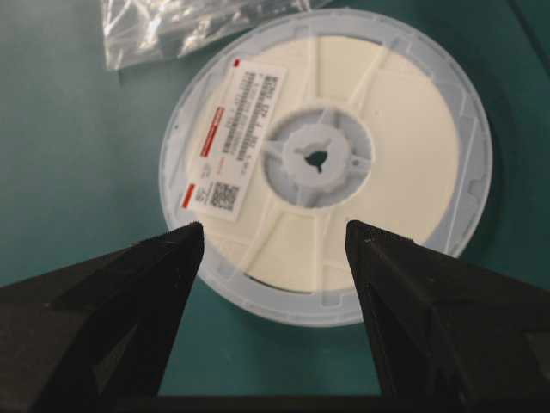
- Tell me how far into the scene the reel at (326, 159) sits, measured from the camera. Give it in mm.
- roughly 292 mm
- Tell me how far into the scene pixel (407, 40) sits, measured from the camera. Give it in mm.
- roughly 299 mm
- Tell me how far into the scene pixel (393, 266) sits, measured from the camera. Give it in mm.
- roughly 109 mm
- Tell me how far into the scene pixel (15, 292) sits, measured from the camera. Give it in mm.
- roughly 97 mm
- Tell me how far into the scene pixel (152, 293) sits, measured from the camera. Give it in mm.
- roughly 122 mm
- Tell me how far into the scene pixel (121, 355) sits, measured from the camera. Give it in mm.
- roughly 122 mm
